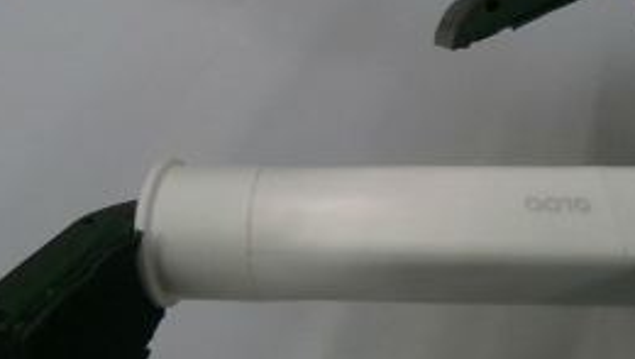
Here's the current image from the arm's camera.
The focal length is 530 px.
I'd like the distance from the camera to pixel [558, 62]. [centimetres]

29.3 centimetres

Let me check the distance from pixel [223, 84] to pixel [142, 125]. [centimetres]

4.7 centimetres

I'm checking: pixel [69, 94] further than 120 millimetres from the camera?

yes

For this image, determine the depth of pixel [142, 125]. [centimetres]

27.4 centimetres

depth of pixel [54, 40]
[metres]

0.309 metres

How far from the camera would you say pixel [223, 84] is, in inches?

11.4 inches

